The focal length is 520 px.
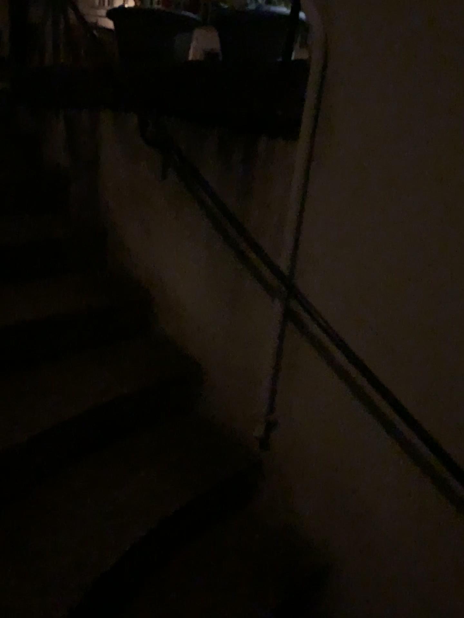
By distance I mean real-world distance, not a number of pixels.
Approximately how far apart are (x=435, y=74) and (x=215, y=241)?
0.82 m

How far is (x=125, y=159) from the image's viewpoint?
6.57ft

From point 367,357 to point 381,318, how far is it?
0.12 meters

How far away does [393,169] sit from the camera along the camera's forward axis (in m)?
1.20

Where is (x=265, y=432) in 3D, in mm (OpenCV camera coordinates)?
(112, 418, 1672)

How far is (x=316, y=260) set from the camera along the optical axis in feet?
4.63

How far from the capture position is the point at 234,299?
1687 mm

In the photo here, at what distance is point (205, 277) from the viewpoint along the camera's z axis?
1.77 metres

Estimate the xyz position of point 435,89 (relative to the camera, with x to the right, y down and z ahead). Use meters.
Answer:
(0.43, -0.45, 1.11)

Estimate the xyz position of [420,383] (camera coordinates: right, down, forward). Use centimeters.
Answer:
(45, 20, 125)

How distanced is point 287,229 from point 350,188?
0.75ft

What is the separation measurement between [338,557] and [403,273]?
88 cm

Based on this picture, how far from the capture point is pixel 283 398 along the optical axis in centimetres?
159

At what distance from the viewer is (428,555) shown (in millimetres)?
1301

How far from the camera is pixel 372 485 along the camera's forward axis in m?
1.39

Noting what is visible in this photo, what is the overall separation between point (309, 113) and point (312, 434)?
0.90m

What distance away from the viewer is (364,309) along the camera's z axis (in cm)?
133
